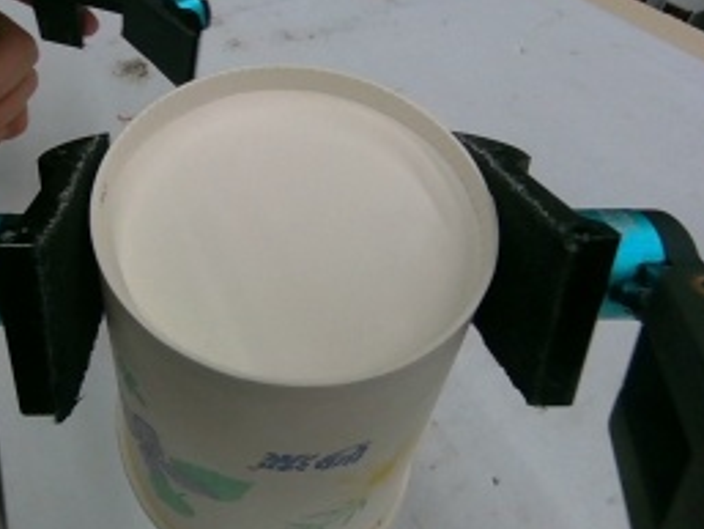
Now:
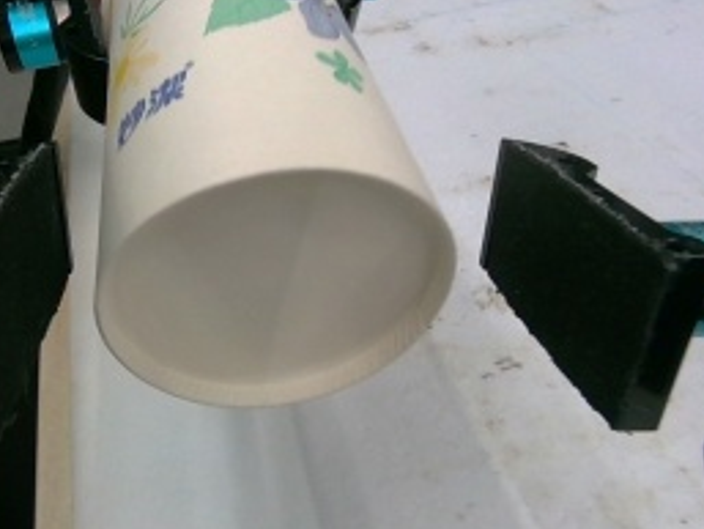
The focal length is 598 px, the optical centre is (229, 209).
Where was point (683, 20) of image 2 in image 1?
[455, 11]
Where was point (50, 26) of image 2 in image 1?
moved
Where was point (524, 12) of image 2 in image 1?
[325, 4]
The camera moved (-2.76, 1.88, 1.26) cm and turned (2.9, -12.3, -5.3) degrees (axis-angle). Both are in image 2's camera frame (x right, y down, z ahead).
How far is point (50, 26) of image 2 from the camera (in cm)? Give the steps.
Match in image 1: it moved, so can't triangulate
Depth: about 13.8 cm
